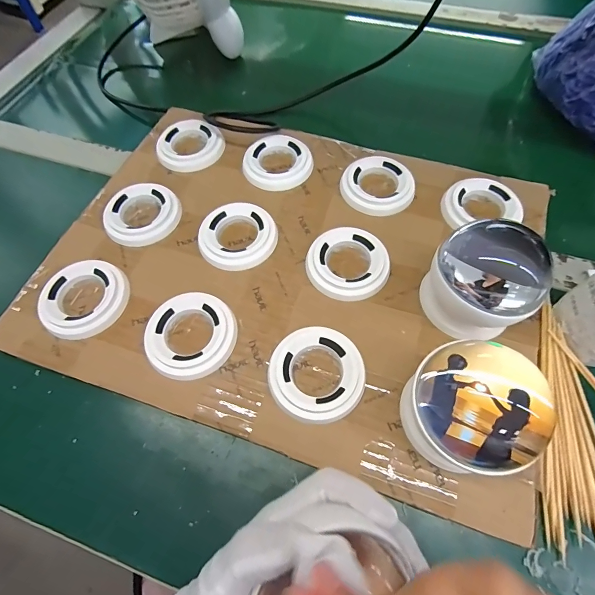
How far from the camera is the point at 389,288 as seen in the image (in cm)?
30.5

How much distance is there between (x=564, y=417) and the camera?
0.255m

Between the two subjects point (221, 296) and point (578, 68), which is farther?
point (578, 68)

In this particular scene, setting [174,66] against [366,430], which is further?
[174,66]

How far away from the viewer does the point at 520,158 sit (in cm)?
48.9

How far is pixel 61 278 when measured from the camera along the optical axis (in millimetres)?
302

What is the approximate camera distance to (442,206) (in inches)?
13.47

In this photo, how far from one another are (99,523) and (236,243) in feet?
0.774

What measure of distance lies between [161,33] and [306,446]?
583 millimetres

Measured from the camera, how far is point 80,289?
12.24 inches

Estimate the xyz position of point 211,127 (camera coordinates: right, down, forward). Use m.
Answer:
(-0.094, -0.186, 0.388)

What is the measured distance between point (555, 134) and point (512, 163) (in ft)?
0.197

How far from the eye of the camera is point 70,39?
65.6 cm

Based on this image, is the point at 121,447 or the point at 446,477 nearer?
the point at 446,477

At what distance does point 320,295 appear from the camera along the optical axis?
301mm

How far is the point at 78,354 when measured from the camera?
0.928 feet

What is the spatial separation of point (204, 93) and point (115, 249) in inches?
14.79

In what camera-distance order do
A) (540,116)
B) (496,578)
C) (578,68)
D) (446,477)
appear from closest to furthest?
1. (496,578)
2. (446,477)
3. (578,68)
4. (540,116)

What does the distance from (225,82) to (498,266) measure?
1.698 ft

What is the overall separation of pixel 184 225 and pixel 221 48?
1.039 ft

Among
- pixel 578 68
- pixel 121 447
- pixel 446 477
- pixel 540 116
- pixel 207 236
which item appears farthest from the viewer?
pixel 540 116

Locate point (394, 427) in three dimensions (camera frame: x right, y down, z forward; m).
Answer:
(0.069, 0.093, 0.253)

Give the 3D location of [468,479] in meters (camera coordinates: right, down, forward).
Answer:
(0.114, 0.122, 0.236)
